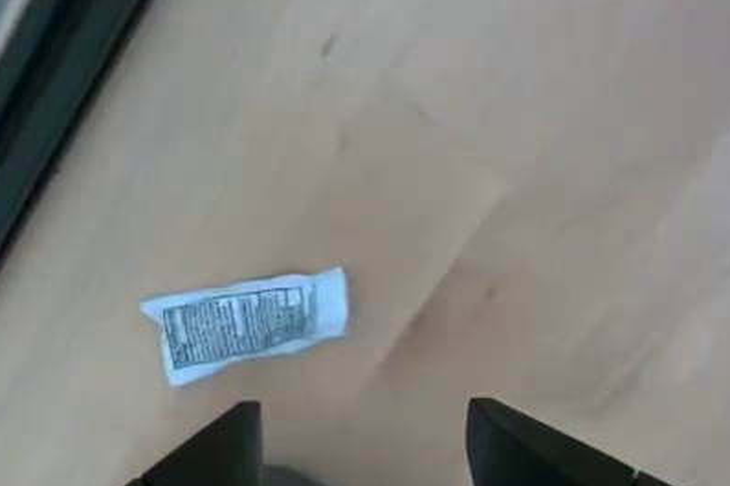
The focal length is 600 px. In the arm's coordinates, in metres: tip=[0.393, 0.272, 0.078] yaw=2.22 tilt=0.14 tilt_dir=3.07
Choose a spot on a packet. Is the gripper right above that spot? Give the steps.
Packet: at (248, 323)
Spot straight below the gripper: (319, 322)
Offset right in the picture ≈ -0.021 m
Offset up in the picture ≈ 0.000 m
Picture right, in the arm's axes = (cos(yaw), sin(yaw)) = (cos(2.22), sin(2.22)) = (-0.605, 0.797)
Picture up, in the arm's axes = (-sin(yaw), cos(yaw)) = (-0.797, -0.605)
Move = offset right × picture right + offset up × picture up = -0.021 × (-0.605, 0.797) + 0.000 × (-0.797, -0.605) = (0.013, -0.017) m
New position = tip + move = (0.393, 0.272) + (0.013, -0.017) = (0.406, 0.255) m
Length of the move = √(0.013² + (-0.017)²) = 0.021 m
Lined up (within 0.02 m)? 0.021 ≥ 0.02, so no
